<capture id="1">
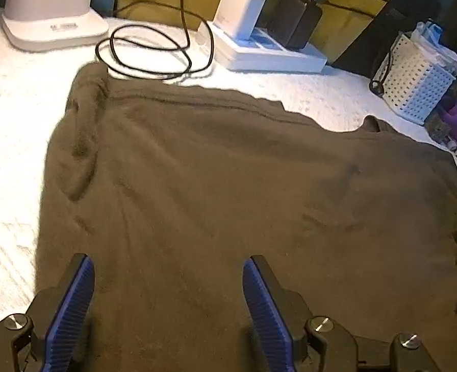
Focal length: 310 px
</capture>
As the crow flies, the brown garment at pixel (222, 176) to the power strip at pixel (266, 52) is 20 cm.
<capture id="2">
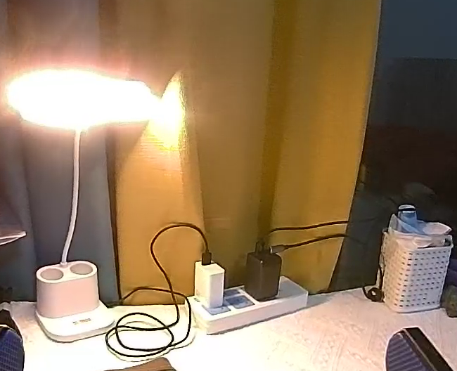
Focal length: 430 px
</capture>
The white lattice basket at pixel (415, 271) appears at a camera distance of 63 cm.
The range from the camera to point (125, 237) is 61 cm.
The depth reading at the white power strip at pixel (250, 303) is 63 cm.
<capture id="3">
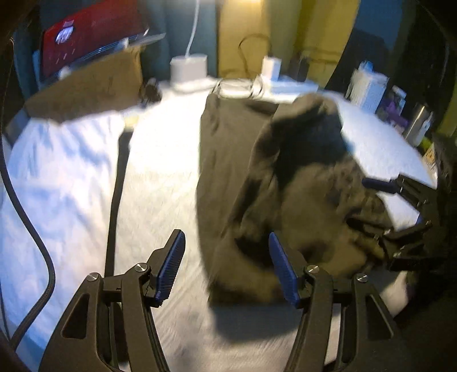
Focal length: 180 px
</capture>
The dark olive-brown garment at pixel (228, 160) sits 22 cm from the camera.
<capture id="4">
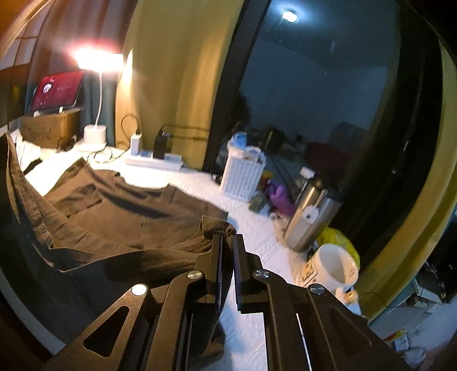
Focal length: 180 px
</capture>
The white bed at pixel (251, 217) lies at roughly 43 cm from the camera.
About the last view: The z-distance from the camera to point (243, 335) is 19 cm.
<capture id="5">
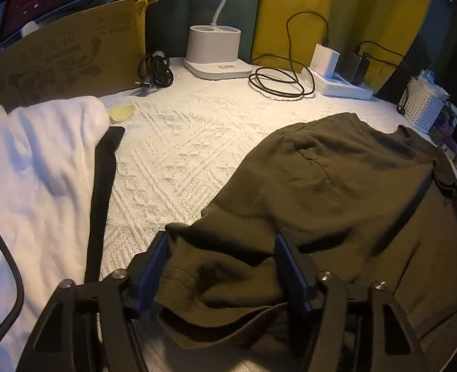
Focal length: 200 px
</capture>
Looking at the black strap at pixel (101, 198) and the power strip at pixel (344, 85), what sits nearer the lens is the black strap.
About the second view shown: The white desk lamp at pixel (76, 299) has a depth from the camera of 57 cm.
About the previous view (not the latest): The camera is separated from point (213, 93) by 39 cm.
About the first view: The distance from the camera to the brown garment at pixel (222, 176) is 20 cm.
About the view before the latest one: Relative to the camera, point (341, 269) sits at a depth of 27 cm.
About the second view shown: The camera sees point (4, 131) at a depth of 50 cm.
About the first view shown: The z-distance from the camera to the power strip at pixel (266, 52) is 33 cm.
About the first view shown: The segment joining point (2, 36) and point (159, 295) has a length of 28 cm.
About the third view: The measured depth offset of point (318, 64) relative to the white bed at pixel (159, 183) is 17 cm.
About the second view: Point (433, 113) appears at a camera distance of 87 cm.
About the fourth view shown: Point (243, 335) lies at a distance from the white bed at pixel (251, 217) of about 28 cm.
